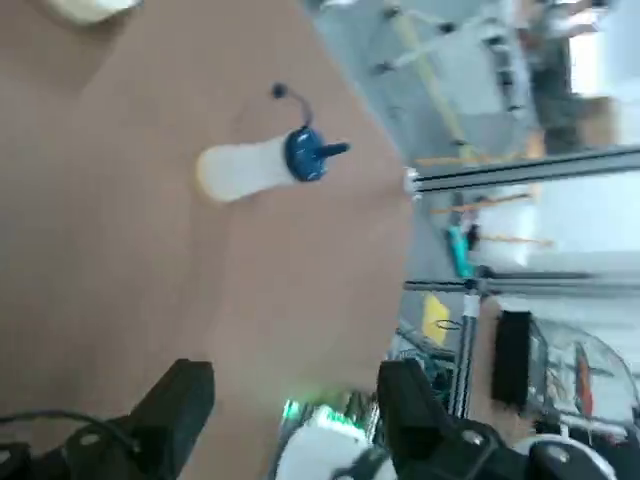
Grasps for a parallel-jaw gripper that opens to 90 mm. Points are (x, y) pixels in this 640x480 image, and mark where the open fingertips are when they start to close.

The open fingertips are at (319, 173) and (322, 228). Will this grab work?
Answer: No

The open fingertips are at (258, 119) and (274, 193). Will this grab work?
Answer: No

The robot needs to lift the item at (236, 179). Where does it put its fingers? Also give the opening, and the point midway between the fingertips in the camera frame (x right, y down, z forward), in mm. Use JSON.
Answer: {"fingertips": [[318, 127], [321, 183]], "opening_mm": 56, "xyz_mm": [-3, -89, 386]}

